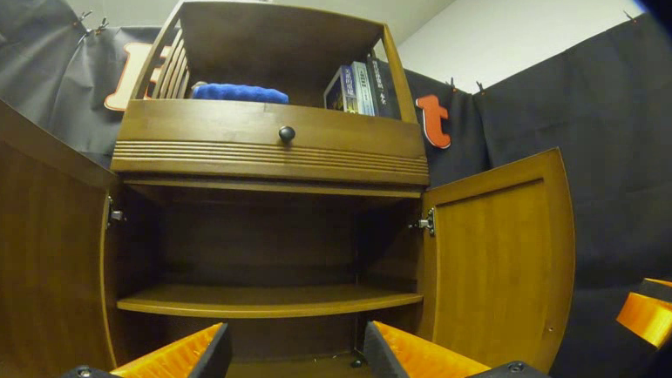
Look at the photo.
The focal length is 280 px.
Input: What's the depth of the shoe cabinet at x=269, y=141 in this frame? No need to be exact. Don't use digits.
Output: forty-two centimetres
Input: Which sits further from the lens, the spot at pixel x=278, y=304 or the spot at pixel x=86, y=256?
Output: the spot at pixel x=278, y=304
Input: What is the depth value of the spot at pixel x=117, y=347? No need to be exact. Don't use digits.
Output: twenty-five centimetres
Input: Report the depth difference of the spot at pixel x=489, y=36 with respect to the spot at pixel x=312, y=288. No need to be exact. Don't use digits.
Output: fifty-eight centimetres
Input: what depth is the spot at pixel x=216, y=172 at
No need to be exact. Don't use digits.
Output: thirty-seven centimetres
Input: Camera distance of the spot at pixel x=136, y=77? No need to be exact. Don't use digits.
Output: sixty-six centimetres
